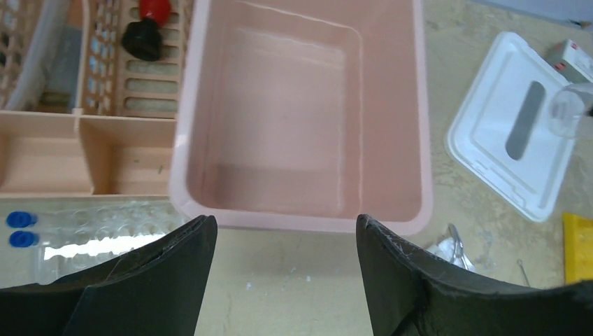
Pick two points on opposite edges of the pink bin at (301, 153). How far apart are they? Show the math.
Physical span ≈ 21.3 cm
Edge pixels: (178, 117), (427, 117)
Apparent span = 427 - 178 = 249 px
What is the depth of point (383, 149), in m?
0.32
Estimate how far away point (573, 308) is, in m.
0.04
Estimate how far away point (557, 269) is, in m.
0.47
